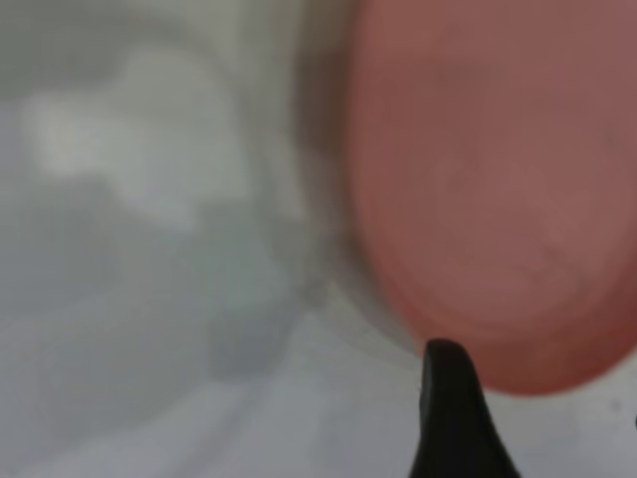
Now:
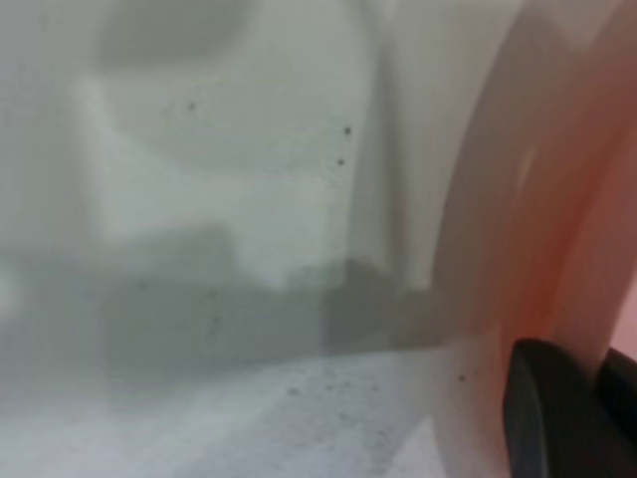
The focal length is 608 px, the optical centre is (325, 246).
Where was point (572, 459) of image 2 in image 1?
on the gripper
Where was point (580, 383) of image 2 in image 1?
on the gripper
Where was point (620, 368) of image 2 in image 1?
on the gripper
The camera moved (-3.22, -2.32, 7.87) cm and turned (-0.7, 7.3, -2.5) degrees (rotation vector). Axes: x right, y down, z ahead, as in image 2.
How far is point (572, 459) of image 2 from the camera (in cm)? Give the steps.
Same point in image 1: it moves with the camera, so can't triangulate
Depth: about 8.4 cm
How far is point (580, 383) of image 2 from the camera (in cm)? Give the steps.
Same point in image 1: it moves with the camera, so can't triangulate
Depth: about 10.4 cm
